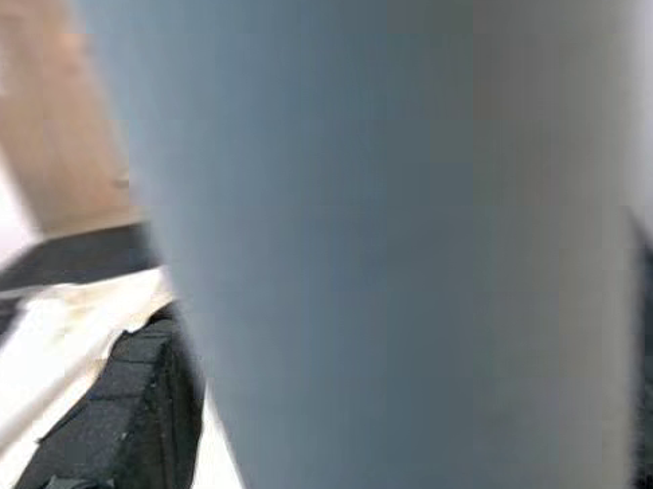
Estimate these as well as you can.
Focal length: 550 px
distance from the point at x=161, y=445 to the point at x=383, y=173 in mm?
49 mm.
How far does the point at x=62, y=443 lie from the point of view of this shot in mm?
64 mm.
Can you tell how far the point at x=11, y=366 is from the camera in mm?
450 mm.
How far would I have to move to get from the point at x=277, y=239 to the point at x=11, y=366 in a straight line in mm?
492 mm.
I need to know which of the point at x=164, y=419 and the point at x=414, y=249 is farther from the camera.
The point at x=164, y=419.
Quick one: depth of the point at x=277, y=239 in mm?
49 mm.
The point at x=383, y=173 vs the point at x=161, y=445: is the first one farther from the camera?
Nope.
